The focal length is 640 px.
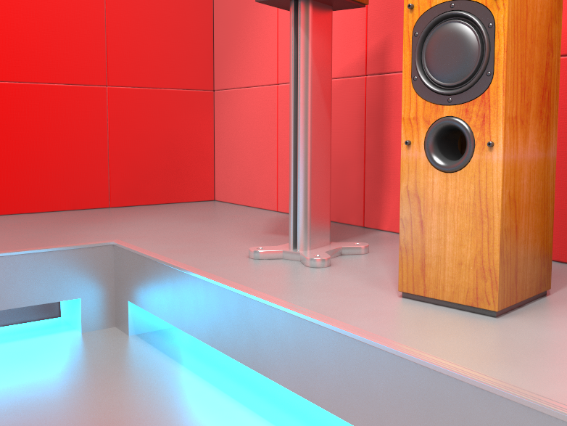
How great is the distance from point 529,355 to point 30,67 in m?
2.12

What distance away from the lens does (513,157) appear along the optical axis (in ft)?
3.64

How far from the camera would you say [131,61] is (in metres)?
2.65

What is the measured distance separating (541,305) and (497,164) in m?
0.30

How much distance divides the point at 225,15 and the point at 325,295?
6.06 ft

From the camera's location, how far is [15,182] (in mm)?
2438

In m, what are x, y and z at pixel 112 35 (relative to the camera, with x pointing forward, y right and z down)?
(2.59, -0.70, -0.72)

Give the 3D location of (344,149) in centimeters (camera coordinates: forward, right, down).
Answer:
(220, 21, -22)

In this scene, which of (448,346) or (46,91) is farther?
(46,91)

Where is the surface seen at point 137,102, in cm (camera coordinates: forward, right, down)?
(269, -62, -46)

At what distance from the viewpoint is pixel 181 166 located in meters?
2.84

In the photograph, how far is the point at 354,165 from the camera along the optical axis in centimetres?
216

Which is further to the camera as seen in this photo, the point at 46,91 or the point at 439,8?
the point at 46,91

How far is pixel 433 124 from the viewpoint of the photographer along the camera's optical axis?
116 cm

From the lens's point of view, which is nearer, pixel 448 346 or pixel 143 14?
pixel 448 346

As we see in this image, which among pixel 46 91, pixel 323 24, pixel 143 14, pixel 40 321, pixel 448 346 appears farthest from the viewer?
pixel 143 14

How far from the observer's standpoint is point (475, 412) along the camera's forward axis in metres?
0.84

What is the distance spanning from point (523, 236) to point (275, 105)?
1.50 metres

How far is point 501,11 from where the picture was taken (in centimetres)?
106

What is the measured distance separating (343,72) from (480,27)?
1118 millimetres

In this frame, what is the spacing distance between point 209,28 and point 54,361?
1.74m

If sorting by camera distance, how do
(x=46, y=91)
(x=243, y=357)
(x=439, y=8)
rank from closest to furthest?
(x=439, y=8) < (x=243, y=357) < (x=46, y=91)

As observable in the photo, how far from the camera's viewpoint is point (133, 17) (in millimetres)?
2634
